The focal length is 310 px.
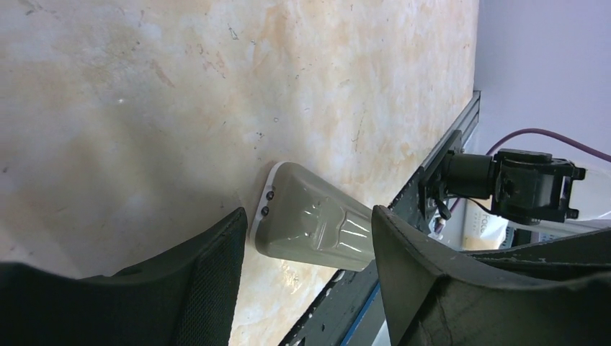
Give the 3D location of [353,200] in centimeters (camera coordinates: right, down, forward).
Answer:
(2.9, 1.8, 20.8)

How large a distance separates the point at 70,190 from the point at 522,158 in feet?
1.447

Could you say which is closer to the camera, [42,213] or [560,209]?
[42,213]

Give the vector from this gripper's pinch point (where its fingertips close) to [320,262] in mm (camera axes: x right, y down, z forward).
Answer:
(6, 33, 33)

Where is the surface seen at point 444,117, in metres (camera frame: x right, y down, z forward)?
(0.195, -0.080, 0.451)

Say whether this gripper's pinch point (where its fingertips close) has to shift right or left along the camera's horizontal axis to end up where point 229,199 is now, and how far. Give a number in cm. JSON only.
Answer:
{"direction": "left", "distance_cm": 3.8}

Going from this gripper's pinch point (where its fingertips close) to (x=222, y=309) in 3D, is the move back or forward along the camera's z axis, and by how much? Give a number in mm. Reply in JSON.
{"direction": "back", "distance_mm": 47}

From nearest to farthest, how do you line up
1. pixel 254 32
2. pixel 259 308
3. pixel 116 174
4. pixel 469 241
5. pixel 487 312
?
pixel 487 312 → pixel 116 174 → pixel 254 32 → pixel 259 308 → pixel 469 241

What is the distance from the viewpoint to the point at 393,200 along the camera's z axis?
331 mm

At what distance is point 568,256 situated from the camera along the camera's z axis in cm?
13.2

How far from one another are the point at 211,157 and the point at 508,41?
67.3 cm

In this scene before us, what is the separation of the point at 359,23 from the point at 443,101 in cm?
26.8

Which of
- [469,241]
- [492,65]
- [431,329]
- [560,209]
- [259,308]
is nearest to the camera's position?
[431,329]

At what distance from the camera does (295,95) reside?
173mm

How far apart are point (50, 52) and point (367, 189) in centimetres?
22.7

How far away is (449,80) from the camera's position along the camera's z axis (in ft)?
1.468

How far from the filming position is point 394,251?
11.0 centimetres

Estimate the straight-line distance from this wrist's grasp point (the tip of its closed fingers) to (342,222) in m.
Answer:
0.046

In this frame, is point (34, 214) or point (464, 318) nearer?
point (464, 318)

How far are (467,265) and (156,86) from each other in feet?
0.374

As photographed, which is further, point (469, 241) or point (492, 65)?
point (469, 241)

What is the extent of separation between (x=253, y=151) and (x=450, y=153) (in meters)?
0.372

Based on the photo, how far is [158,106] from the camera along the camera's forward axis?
0.112 meters

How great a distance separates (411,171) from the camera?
14.17 inches

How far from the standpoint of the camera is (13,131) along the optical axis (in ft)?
0.267

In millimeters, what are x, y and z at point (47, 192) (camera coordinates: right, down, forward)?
(-76, 5, 89)

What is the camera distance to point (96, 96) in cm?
9.5
